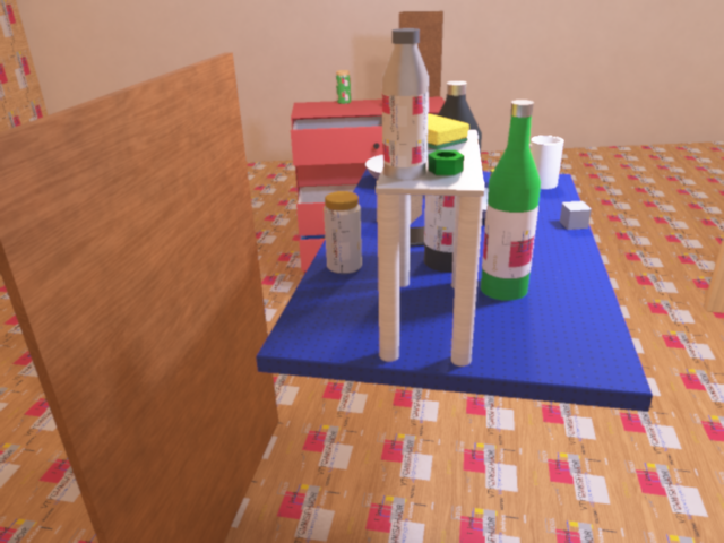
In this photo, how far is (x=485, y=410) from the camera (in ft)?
6.822

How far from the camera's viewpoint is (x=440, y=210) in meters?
0.960

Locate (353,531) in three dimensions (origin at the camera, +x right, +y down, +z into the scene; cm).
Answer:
(-2.4, 74.0, 165.2)

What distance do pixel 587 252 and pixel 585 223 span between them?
0.364ft

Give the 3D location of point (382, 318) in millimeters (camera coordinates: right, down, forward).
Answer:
(27, 62, 760)

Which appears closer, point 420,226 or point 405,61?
point 405,61

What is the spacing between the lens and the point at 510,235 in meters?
0.868

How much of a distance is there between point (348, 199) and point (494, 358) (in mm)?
355

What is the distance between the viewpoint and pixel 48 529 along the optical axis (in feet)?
5.522

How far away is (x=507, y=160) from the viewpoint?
83.8 centimetres

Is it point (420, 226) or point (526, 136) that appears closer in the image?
point (526, 136)

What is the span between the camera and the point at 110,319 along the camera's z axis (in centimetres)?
104.1

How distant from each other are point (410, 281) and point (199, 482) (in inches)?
33.30

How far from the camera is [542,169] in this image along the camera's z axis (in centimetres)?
134.0

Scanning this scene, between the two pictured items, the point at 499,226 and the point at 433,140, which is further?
the point at 499,226

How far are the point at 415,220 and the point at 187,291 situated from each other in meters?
0.543

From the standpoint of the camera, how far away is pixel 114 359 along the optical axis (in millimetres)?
1062
